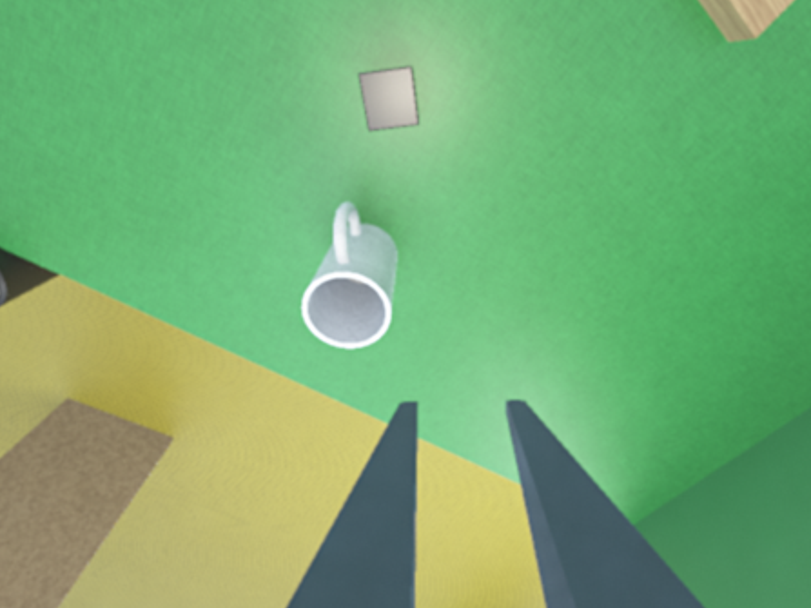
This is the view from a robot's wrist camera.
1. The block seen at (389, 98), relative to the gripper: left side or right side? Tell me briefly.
left
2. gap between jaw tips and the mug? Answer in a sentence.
The mug is 11 in away.
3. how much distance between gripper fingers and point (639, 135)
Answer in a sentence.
Distance is 14 in.
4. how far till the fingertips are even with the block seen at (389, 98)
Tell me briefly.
About 9 in along the axis.
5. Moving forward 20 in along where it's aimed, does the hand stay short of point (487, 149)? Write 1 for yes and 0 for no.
0
